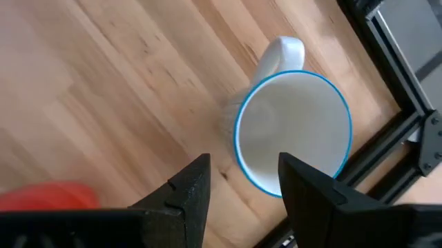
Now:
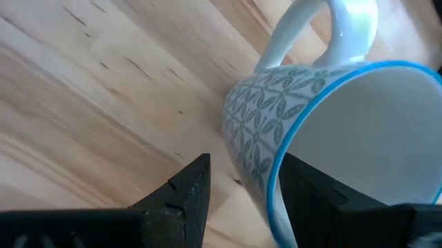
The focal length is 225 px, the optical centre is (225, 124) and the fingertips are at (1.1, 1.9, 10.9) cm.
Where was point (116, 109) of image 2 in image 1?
[149, 100]
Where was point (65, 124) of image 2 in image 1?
[115, 102]
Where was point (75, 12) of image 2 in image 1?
[142, 37]
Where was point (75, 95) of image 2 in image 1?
[127, 85]
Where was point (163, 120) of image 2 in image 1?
[178, 114]
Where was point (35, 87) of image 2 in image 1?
[105, 75]
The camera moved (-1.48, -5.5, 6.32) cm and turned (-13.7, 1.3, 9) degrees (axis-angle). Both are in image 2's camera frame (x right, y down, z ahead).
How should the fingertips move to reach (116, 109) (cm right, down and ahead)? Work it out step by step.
Same point in image 1: (149, 100)
Lens distortion: small
Without the rotation = (149, 100) rotated by (13.7, -1.3, -9) degrees = (132, 57)
Disparity in y = 57 - 109 = -52 px
Pixels from centre = 57 - 124 = -67 px
Depth = (focal length × move down - pixels from centre × move ahead) / disparity = (225 × (-5.5) - (-67) × 6.32) / (-52) = (-1237.5 - (-423.44)) / (-52) = -814.06 / (-52) = 15.7 cm
Right of the camera = (x - centre x) × depth / focal length = (116 - 225) × 15.7 / 225 = -7.6 cm
Down from the camera = (y - centre y) × depth / focal length = (109 - 124) × 15.7 / 225 = -1.0 cm
Offset = (right, down, depth) - fingertips = (-7.6, -1.0, 15.7) - (1.1, 1.9, 10.9) = (-8.7, -2.9, 4.8) cm
Between the fingers? no
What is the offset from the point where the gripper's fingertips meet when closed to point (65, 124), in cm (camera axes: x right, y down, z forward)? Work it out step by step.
Same point in image 1: (115, 102)
Lens distortion: small
Without the rotation = (115, 102) rotated by (13.7, -1.3, -9) degrees = (97, 64)
Disparity in y = 64 - 124 = -60 px
Pixels from centre = 64 - 124 = -60 px
Depth = (focal length × move down - pixels from centre × move ahead) / disparity = (225 × (-5.5) - (-60) × 6.32) / (-60) = (-1237.5 - (-379.2)) / (-60) = -858.3 / (-60) = 14.3 cm
Right of the camera = (x - centre x) × depth / focal length = (65 - 225) × 14.3 / 225 = -10.2 cm
Down from the camera = (y - centre y) × depth / focal length = (124 - 124) × 14.3 / 225 = 0.0 cm
Offset = (right, down, depth) - fingertips = (-10.2, 0.0, 14.3) - (1.1, 1.9, 10.9) = (-11.3, -1.9, 3.4) cm
Between the fingers? no
